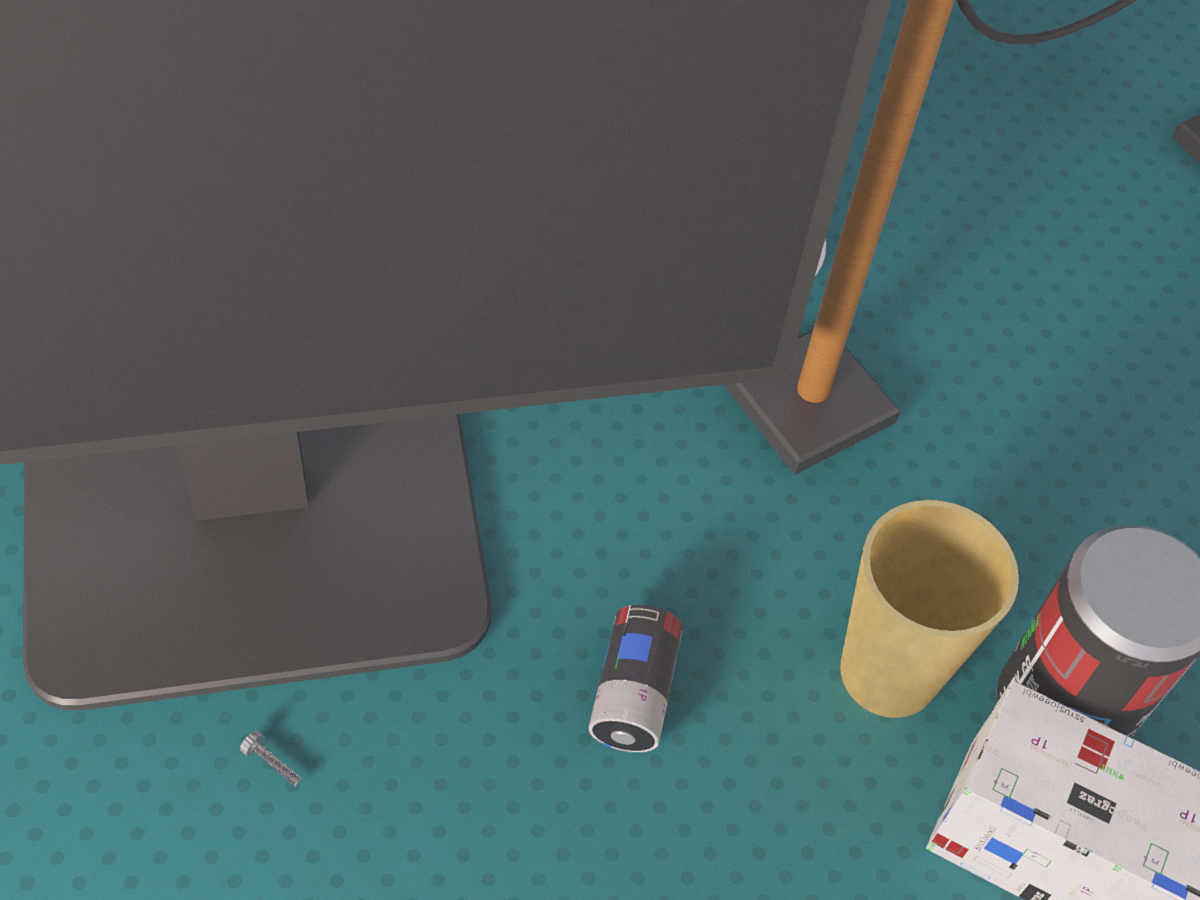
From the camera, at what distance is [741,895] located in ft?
2.422

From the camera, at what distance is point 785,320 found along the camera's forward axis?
74.7 cm

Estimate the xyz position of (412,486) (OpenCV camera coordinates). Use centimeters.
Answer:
(-9.5, 1.8, 83.3)

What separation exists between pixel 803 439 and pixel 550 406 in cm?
13.5

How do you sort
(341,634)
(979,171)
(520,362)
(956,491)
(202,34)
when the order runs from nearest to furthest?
(202,34)
(520,362)
(341,634)
(956,491)
(979,171)

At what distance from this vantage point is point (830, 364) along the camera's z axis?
33.30 inches

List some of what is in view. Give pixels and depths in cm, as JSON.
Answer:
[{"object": "monitor", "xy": [367, 284], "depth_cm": 67.2}, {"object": "cup", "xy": [930, 588], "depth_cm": 78.0}]

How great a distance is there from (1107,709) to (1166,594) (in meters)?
0.062

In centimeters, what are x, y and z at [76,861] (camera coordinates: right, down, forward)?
(-23.1, 18.1, 72.6)

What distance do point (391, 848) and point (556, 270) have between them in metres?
0.270

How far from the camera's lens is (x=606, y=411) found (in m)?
0.879

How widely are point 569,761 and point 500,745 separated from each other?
0.033 metres

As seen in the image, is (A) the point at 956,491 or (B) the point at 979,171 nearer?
(A) the point at 956,491

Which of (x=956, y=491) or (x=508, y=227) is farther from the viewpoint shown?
(x=956, y=491)

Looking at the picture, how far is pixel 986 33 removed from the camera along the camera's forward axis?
2.282ft

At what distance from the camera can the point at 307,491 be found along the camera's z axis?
82.7 centimetres

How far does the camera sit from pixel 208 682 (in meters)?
0.767

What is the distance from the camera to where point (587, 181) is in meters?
0.644
